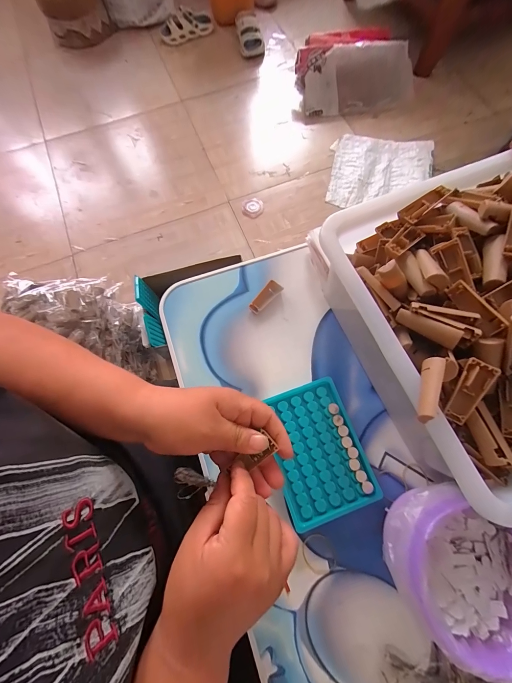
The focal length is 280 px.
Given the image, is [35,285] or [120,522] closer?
[120,522]

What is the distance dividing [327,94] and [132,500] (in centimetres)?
155.2

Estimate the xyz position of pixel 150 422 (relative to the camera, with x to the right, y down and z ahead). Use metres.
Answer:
(-0.083, 0.063, 0.219)

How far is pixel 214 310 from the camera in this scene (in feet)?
1.186

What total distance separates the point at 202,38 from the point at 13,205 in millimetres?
1213

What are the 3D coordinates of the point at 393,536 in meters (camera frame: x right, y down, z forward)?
(0.118, 0.166, 0.239)

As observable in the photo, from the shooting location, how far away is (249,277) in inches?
14.89

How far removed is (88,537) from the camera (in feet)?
0.628

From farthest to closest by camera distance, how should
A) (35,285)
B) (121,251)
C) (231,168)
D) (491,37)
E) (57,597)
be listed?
(491,37) > (231,168) > (121,251) > (35,285) > (57,597)

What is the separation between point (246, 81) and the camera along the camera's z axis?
1280 millimetres

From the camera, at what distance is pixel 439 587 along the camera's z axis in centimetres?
22.1

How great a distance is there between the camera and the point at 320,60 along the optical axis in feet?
3.625

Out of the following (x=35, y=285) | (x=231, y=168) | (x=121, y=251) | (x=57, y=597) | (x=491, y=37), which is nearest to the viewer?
(x=57, y=597)

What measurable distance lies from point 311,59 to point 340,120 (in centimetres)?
24.6

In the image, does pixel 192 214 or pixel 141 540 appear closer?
pixel 141 540

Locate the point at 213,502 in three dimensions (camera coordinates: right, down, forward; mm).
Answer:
(-35, 134, 233)

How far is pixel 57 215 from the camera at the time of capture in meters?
1.080

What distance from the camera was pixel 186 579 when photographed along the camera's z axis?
0.197m

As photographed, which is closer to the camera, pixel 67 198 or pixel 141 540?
pixel 141 540

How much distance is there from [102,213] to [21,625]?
118.8cm

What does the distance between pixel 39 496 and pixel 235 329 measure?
23.8cm

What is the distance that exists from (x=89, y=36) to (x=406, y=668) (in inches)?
94.41

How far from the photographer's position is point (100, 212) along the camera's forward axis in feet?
3.461
